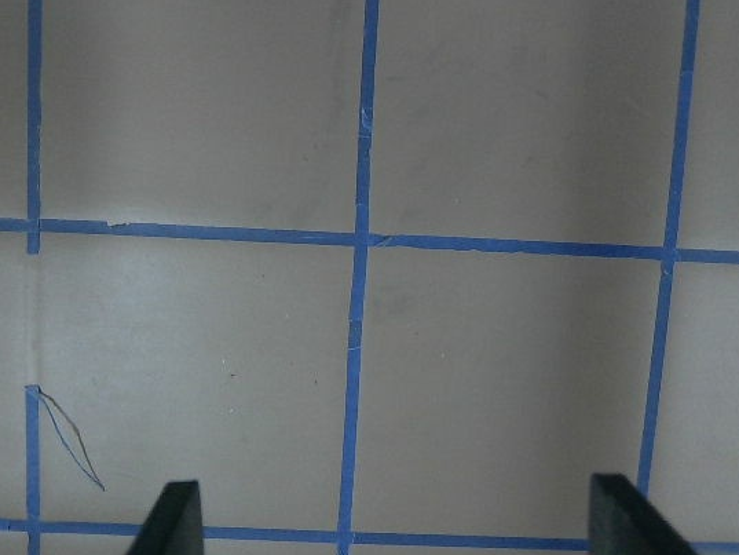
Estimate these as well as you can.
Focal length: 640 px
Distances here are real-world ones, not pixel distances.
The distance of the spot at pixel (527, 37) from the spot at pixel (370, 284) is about 22 cm.
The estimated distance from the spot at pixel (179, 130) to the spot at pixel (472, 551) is 40 cm.
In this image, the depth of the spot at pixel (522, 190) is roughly 49 cm.
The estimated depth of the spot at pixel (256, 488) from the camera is 51 cm.
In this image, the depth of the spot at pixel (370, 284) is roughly 49 cm.
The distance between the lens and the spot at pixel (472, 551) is 53 cm.
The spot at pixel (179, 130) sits 47 cm from the camera.
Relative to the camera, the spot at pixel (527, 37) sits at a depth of 47 cm.
